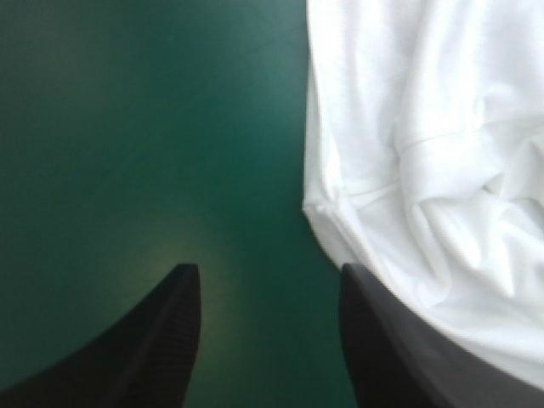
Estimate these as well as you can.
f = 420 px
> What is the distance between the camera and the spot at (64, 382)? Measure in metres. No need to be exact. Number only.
0.06
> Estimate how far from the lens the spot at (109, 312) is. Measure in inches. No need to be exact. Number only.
9
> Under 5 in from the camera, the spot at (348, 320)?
Yep
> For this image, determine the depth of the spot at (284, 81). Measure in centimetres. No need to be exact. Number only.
20
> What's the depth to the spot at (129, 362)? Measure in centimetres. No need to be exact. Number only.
7
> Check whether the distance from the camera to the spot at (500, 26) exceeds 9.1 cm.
Yep
